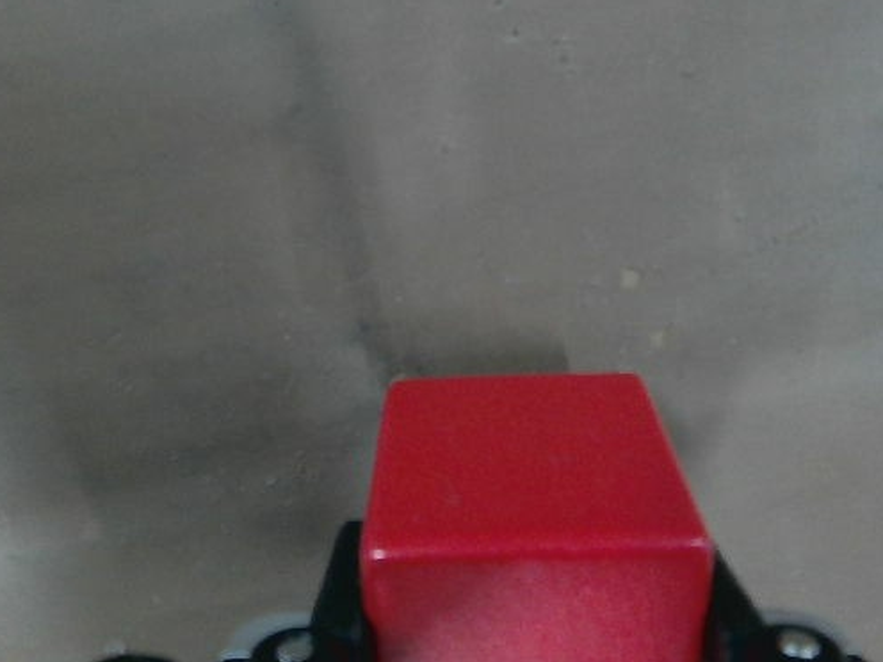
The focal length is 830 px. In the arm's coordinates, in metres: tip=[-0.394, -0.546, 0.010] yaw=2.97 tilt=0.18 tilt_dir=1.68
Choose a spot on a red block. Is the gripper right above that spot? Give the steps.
Red block: at (536, 550)
Going straight down, the gripper lands at: (519, 502)
Offset right in the picture ≈ -0.003 m
Offset up in the picture ≈ 0.031 m (measured in the arm's xy plane; from this camera angle, the point appears below the landing spot)
Picture right, in the arm's axes = (cos(yaw), sin(yaw)) = (cos(2.97), sin(2.97)) = (-0.985, 0.171)
Picture up, in the arm's axes = (-sin(yaw), cos(yaw)) = (-0.171, -0.985)
Move = offset right × picture right + offset up × picture up = -0.003 × (-0.985, 0.171) + 0.031 × (-0.171, -0.985) = (-0.002, -0.031) m
New position = tip + move = (-0.394, -0.546) + (-0.002, -0.031) = (-0.396, -0.577) m
Distance to move = √((-0.002)² + (-0.031)²) = 0.031 m
Lined up (within 0.02 m)? 0.031 ≥ 0.02, so no
